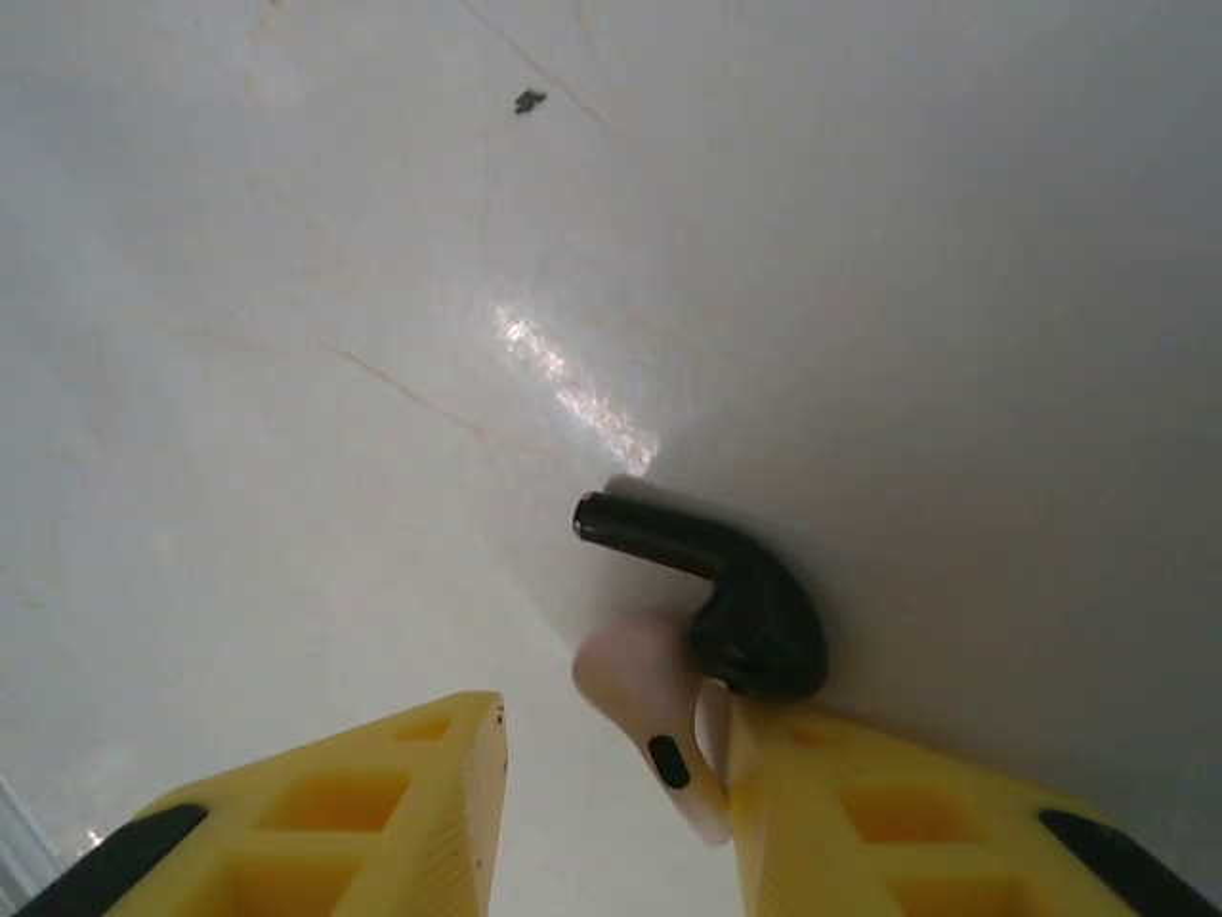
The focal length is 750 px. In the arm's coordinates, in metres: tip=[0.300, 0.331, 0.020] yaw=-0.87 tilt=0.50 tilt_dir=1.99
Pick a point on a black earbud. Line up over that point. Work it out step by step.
Black earbud: at (753, 639)
Where the gripper would land: (618, 726)
Error right in the picture ≈ 0.017 m
Error up in the picture ≈ 0.021 m
Picture right, in the arm's axes = (cos(yaw), sin(yaw)) = (cos(-0.87), sin(-0.87)) = (0.645, -0.764)
Picture up, in the arm's axes = (-sin(yaw), cos(yaw)) = (0.764, 0.645)
Move = error right * picture right + error up * picture up = 0.017 * (0.645, -0.764) + 0.021 * (0.764, 0.645) = (0.027, 0.001) m
Target = tip + move = (0.300, 0.331) + (0.027, 0.001) = (0.327, 0.332) m
Distance to move = sqrt(0.027^2 + 0.001^2) = 0.027 m
Lined up before the move (within 0.02 m)? 0.027 >= 0.02, so no
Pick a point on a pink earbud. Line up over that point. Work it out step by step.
Pink earbud: at (634, 669)
Where the gripper would land: (618, 726)
Error right in the picture ≈ 0.003 m
Error up in the picture ≈ 0.012 m
Picture right, in the arm's axes = (cos(yaw), sin(yaw)) = (cos(-0.87), sin(-0.87)) = (0.645, -0.764)
Picture up, in the arm's axes = (-sin(yaw), cos(yaw)) = (0.764, 0.645)
Move = error right * picture right + error up * picture up = 0.003 * (0.645, -0.764) + 0.012 * (0.764, 0.645) = (0.011, 0.005) m
Target = tip + move = (0.300, 0.331) + (0.011, 0.005) = (0.311, 0.336) m
Distance to move = sqrt(0.011^2 + 0.005^2) = 0.012 m
Lined up before the move (within 0.02 m)? 0.012 < 0.02, so yes
